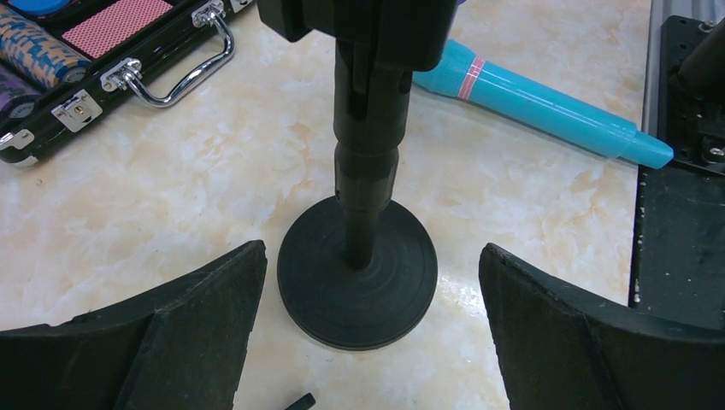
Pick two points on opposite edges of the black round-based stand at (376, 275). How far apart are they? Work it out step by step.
Actual span ≈ 10.6 cm
Edges: (278, 270), (436, 279)
Span in the image = √((436 − 278)² + (279 − 270)²) = 158 px
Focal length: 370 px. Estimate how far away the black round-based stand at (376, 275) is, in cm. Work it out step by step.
Distance = focal length × actual span / span in the image = 370 × 10.6 / 158 = 24.8 cm
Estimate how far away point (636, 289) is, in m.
0.261
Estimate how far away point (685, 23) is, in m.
0.385
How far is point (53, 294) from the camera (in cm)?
24.5
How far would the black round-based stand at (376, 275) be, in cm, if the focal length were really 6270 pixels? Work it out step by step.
Distance = focal length × actual span / span in the image = 6270 × 10.6 / 158 = 420.6 cm
